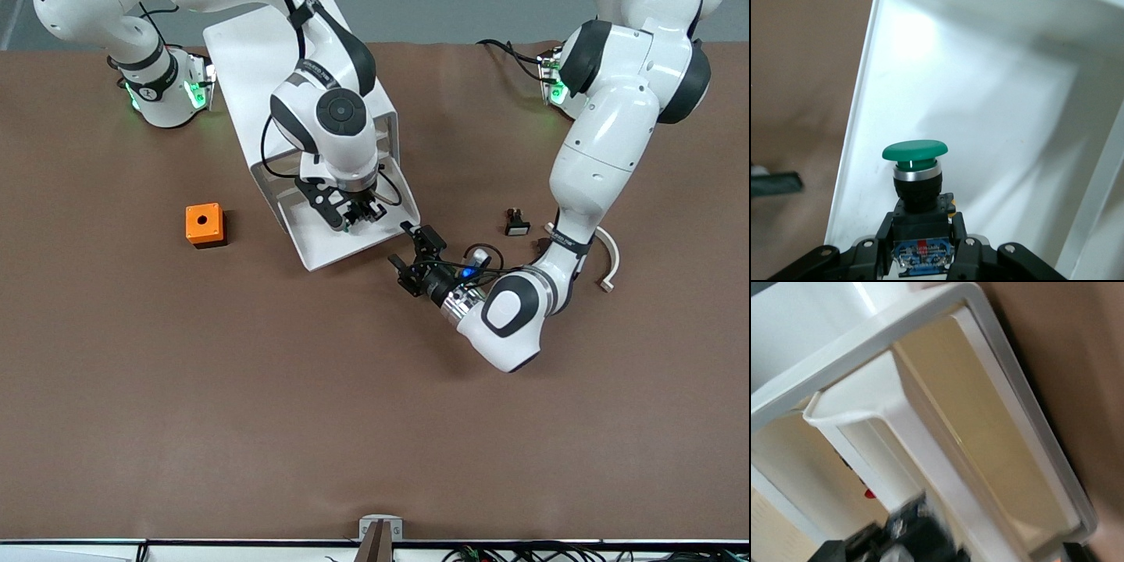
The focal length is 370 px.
Prompt: From where this photo was taken, how far away is pixel (x=891, y=393)? (Unit: mm)
Response: 200

Prompt: Give the depth of pixel (x=967, y=539) relative to the camera. (Unit: mm)
Response: 282

Prompt: Quick one: depth of pixel (x=992, y=501)? (Unit: mm)
Response: 259

Prompt: What is the depth separation between pixel (x=937, y=452) and pixel (x=810, y=492), the farther of the two? (Unit: mm)
Response: 127

Prompt: What's the depth to pixel (x=967, y=525)? (Unit: mm)
Response: 235

Prompt: Please report the distance between the lens and pixel (x=1045, y=367). (Unit: mm)
Response: 257

